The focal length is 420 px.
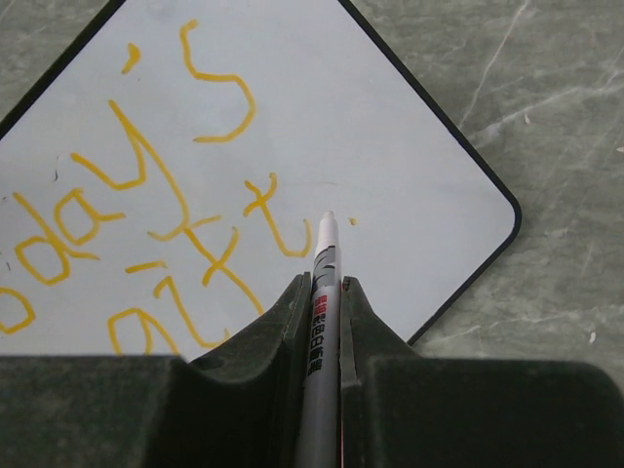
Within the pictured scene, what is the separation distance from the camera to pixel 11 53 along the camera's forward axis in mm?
586

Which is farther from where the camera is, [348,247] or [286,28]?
[348,247]

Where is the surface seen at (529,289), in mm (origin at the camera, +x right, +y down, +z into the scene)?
(176, 44, 327)

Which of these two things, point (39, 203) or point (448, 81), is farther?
point (448, 81)

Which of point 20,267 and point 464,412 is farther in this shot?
point 20,267

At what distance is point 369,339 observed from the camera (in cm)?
8.8

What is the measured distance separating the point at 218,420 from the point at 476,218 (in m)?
0.288

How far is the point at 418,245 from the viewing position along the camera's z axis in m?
0.303

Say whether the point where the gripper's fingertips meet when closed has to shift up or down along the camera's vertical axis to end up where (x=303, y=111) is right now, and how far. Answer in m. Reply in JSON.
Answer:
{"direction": "up", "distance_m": 0.098}

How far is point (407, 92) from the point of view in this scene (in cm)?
28.0

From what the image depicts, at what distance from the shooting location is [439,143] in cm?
28.9

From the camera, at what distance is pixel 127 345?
1.000 feet

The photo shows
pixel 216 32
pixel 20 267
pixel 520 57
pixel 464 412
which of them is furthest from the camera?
pixel 520 57

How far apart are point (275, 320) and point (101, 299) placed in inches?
9.36

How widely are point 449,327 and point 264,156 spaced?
0.202 metres

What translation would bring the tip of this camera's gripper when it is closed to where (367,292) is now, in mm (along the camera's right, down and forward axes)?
(35, 25, 159)

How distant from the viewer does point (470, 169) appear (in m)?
0.294

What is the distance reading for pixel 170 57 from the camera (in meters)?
0.267

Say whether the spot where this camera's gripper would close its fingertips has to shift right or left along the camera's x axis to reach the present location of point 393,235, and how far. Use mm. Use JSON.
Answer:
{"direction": "right", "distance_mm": 53}

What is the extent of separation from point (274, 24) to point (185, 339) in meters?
0.220

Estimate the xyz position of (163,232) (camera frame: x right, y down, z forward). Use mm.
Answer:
(-99, -1, 290)

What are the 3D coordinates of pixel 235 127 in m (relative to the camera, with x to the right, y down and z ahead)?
(-0.049, -0.069, 0.278)

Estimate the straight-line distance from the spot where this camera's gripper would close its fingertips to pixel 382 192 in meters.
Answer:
0.158

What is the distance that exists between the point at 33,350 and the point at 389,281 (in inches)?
9.85

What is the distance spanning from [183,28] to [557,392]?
288mm

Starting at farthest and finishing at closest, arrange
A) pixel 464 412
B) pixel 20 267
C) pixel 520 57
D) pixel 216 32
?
pixel 520 57 → pixel 20 267 → pixel 216 32 → pixel 464 412

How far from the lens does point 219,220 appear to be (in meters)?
0.291
